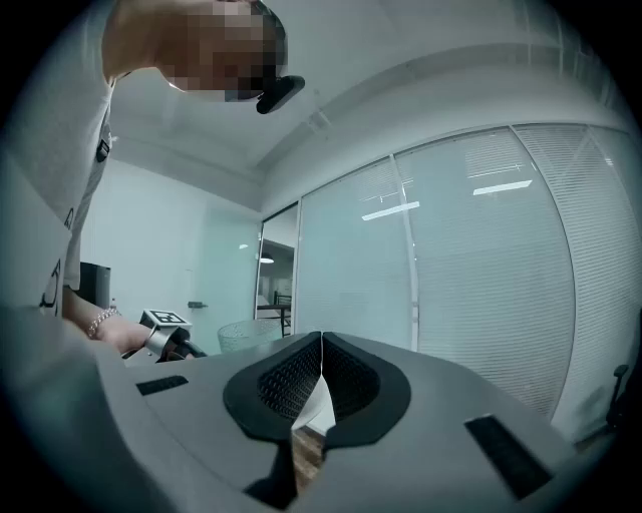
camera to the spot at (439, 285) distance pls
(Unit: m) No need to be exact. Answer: 0.8
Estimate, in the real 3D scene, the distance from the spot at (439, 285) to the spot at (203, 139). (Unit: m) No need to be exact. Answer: 3.6
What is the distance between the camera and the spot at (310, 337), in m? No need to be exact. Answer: 0.1
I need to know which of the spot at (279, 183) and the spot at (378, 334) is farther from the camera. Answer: spot at (279, 183)
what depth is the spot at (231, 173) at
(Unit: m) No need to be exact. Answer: 2.2
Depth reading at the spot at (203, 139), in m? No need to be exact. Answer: 1.8
